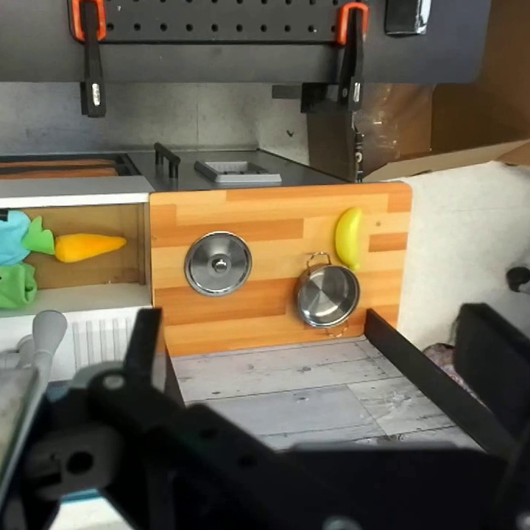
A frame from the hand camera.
Prompt: Is the list [the banana, the lid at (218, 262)] already sorted by image x from smallest to largest, with x growing rightward?
(A) yes (B) no
Response: B

Prompt: After rotating the image a quarter turn to the right, would the banana sit above or below the lid?
(A) below (B) above
Response: A

